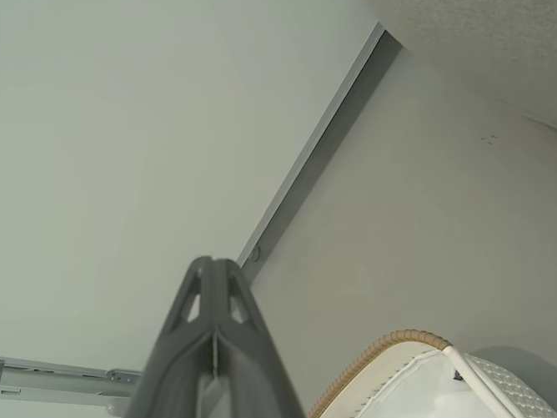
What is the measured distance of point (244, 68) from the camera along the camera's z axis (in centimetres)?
65.8

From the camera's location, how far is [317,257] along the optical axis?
0.787 meters

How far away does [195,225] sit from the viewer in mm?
778

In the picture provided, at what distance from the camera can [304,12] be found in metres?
0.646

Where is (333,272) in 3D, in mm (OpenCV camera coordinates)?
(93, 111, 737)

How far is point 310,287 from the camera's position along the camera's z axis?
773 millimetres

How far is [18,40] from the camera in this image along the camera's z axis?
0.524m

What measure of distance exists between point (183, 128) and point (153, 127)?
5.0cm

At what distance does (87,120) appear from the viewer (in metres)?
0.612

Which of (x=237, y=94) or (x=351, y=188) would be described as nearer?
(x=237, y=94)

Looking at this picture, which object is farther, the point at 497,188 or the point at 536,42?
the point at 497,188

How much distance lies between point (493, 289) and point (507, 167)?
15.0 cm

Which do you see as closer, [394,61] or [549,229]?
[549,229]

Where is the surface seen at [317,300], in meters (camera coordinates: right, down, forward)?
(0.068, 0.165, 0.750)

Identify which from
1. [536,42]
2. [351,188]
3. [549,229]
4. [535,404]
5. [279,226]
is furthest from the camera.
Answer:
[279,226]

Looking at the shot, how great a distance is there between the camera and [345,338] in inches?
26.31

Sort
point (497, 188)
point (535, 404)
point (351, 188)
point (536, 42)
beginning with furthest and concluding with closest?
point (351, 188)
point (497, 188)
point (535, 404)
point (536, 42)

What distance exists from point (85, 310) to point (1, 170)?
1.146 ft

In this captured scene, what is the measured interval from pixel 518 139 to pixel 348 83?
277mm

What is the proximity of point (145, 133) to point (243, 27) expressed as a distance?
22.1 cm

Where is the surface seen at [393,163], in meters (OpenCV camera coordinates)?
(0.178, -0.071, 0.702)

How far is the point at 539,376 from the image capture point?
449mm

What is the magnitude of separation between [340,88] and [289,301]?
40.3 cm
